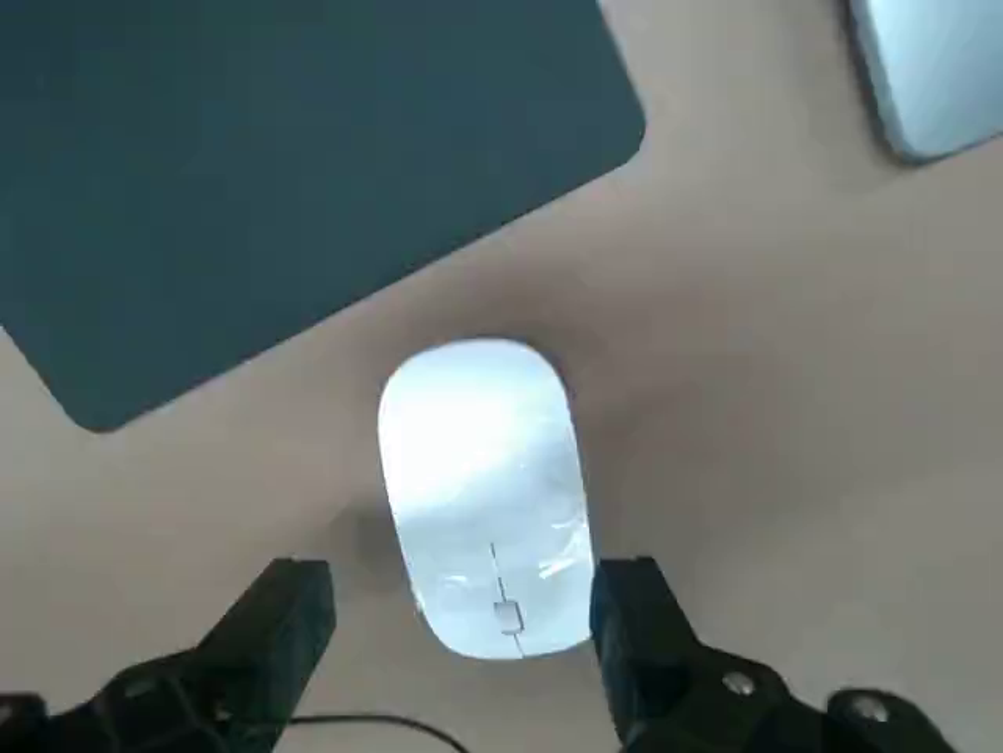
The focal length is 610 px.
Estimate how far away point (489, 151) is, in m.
0.169
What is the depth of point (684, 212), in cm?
17.0
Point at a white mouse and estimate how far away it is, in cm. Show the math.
Position in the image: (478, 447)
Edge pixels: (394, 516), (581, 484)
Apparent size = √((581 − 394)² + (516 − 484)²) = 190 px
Physical size ≈ 5.7 cm
Depth = focal length × physical size / apparent size = 610 × 5.7 / 190 = 18.3 cm
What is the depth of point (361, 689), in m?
0.229
